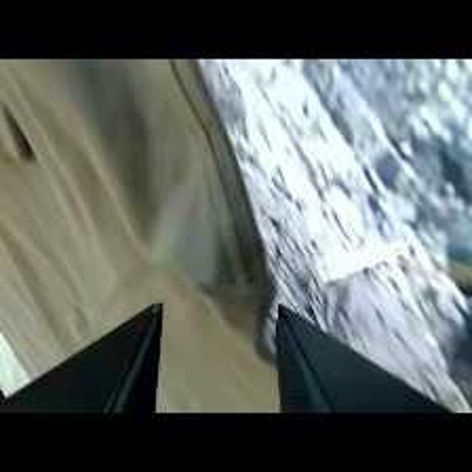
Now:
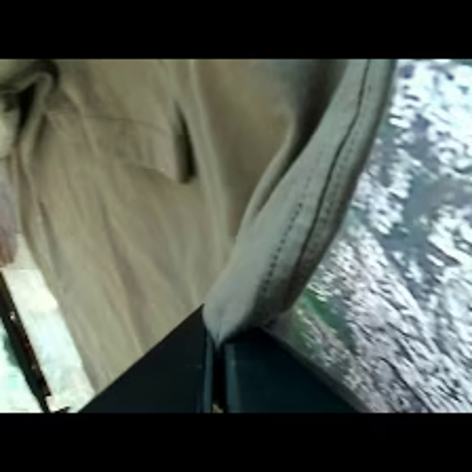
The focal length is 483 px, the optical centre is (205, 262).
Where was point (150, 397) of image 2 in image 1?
on the gripper
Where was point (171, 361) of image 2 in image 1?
on the gripper
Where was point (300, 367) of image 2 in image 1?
on the gripper
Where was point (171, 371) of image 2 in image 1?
on the gripper
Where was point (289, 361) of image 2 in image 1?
on the gripper
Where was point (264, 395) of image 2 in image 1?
on the gripper
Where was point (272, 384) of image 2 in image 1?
on the gripper
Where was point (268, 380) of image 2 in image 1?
on the gripper
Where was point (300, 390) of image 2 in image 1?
on the gripper
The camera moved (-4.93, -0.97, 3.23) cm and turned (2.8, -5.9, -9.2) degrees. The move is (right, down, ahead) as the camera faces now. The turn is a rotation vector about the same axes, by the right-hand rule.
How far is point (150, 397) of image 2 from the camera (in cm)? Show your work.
In image 1: it moves with the camera, so can't triangulate
Depth ≈ 10.1 cm
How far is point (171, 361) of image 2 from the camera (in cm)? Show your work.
In image 1: it moves with the camera, so can't triangulate
Depth ≈ 11.7 cm
